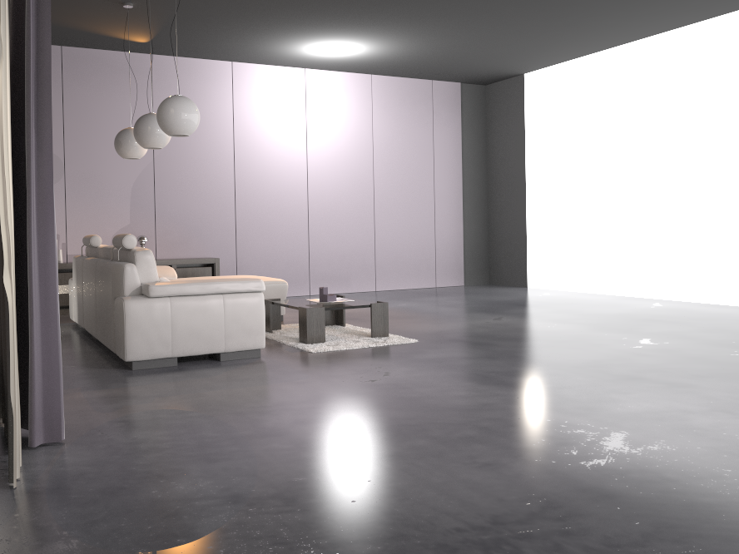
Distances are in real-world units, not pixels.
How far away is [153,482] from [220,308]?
2352 mm

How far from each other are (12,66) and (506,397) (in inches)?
111

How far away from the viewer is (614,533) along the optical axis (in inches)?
81.7

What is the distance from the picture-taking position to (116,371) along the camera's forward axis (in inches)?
181

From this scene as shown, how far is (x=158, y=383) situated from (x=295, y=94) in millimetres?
6104

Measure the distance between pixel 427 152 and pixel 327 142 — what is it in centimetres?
159

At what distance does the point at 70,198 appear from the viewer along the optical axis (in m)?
8.28

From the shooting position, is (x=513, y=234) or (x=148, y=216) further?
(x=513, y=234)

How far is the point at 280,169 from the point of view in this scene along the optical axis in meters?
9.48

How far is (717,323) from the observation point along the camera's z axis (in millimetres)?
6310

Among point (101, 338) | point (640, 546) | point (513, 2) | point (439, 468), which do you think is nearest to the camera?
point (640, 546)

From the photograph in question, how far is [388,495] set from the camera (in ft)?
7.84

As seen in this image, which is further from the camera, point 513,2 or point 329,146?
point 329,146

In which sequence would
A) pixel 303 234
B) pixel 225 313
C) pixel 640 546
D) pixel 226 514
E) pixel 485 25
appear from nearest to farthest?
1. pixel 640 546
2. pixel 226 514
3. pixel 225 313
4. pixel 485 25
5. pixel 303 234

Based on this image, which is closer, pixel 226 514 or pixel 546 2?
pixel 226 514

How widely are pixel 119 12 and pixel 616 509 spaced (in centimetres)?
654

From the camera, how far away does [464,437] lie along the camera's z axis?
119 inches

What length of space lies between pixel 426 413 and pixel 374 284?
6809 millimetres

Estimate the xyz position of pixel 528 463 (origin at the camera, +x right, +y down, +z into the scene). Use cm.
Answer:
(57, 67, 269)

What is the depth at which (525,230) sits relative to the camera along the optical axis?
1042 cm

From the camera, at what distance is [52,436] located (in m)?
2.98

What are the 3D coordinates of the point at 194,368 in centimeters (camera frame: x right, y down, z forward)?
(-111, 57, 467)

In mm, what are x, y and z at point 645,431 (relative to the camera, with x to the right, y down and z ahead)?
(1132, 632, 3082)
